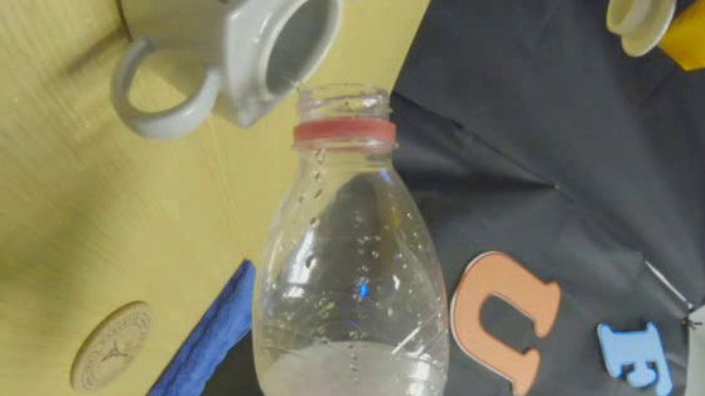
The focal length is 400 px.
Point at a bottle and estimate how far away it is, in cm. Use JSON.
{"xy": [352, 322], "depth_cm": 9.9}
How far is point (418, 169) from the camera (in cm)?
101.9
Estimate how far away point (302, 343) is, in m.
0.101
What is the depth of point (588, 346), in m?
0.981
